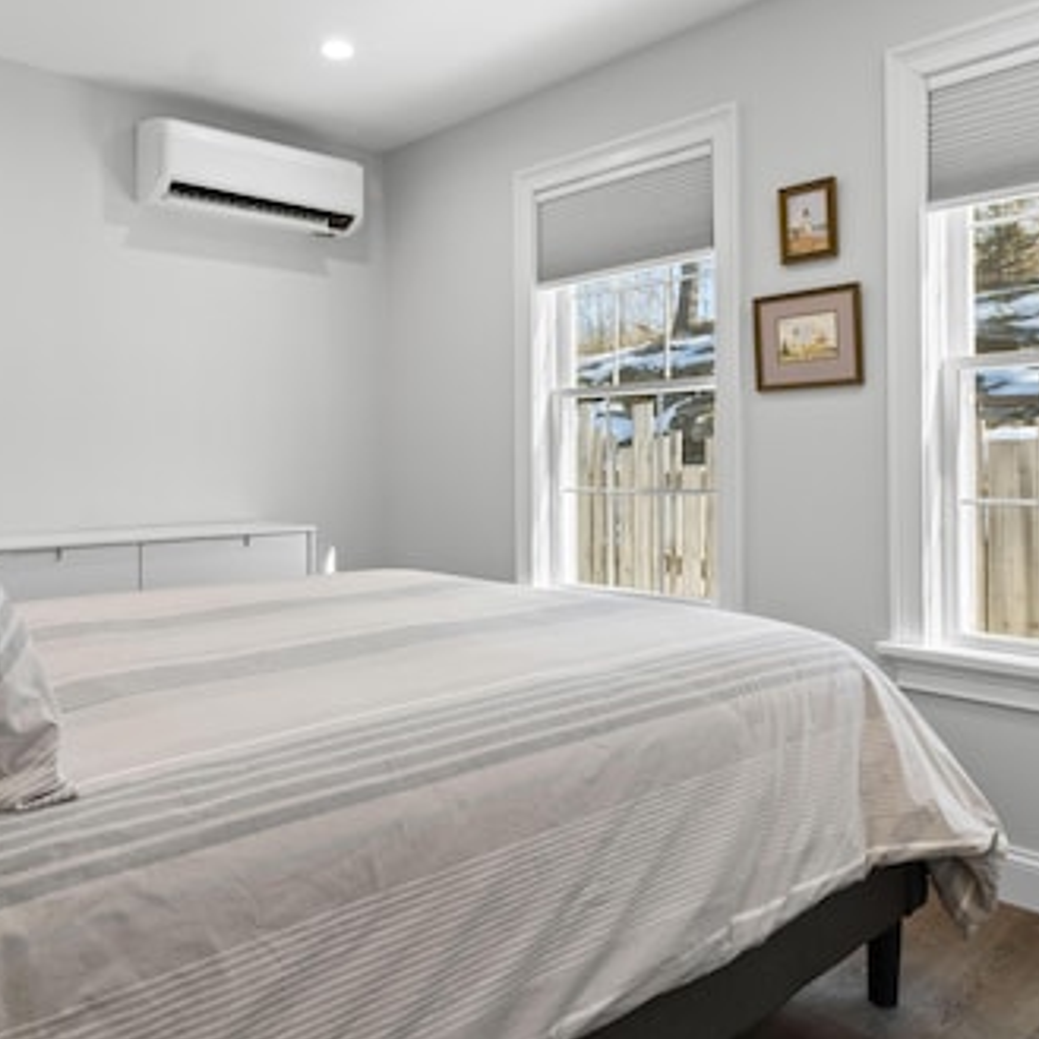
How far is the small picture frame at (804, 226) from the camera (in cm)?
302.6
